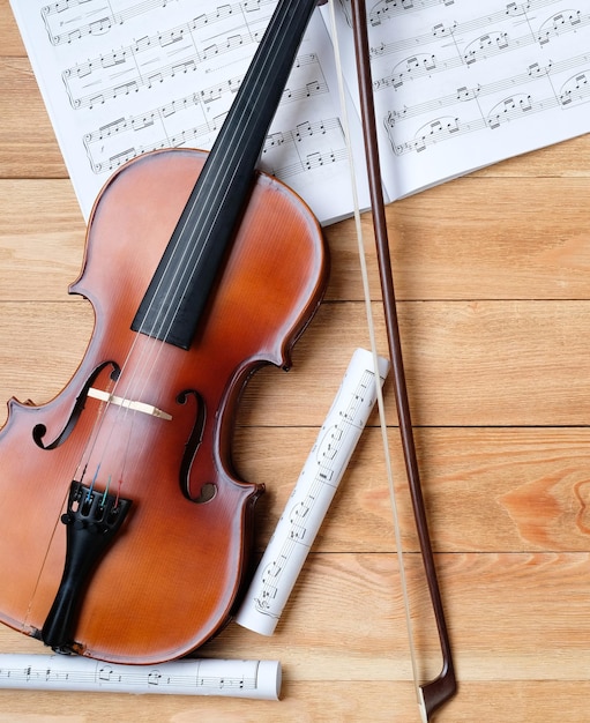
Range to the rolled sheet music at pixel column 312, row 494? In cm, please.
85.3
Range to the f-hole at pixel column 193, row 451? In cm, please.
80.0
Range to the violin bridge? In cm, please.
79.0
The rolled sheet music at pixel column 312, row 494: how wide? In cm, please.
2.6
